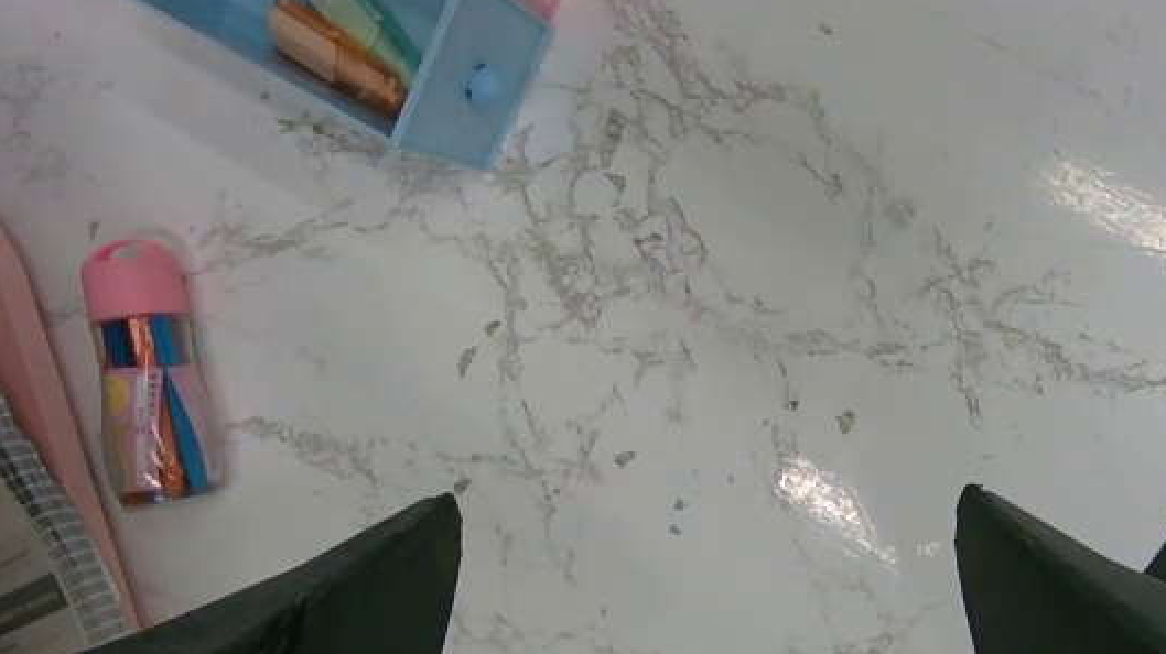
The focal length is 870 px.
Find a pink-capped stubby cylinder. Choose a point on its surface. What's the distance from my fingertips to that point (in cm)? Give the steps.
Where the fingertips would meet: at (703, 509), depth ≈ 14.9 cm
Pink-capped stubby cylinder: at (159, 430), depth ≈ 41.6 cm
Ahead = object depth - fingertip depth = 41.6 - 14.9 = 26.7 cm
Right of the fingertips ≈ -26.7 cm
Down from the fingertips ≈ -0.4 cm
Distance = √(ahead² + right² + down²) = √(26.7² + (-26.7)² + (-0.4)²) = 37.8 cm
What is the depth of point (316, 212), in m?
0.430
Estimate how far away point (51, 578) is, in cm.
43.0
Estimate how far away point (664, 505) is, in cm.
40.4
